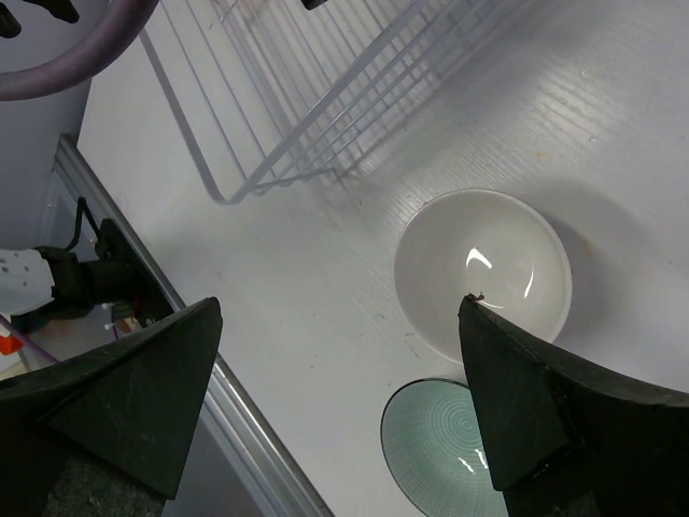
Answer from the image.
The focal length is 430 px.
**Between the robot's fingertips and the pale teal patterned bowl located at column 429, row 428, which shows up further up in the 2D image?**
The robot's fingertips are further up in the 2D image.

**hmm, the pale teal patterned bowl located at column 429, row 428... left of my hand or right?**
Easy: right.

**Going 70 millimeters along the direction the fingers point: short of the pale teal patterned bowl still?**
No

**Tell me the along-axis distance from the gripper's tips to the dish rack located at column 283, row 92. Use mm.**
309 millimeters.

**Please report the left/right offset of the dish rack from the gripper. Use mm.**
66 millimeters to the left.

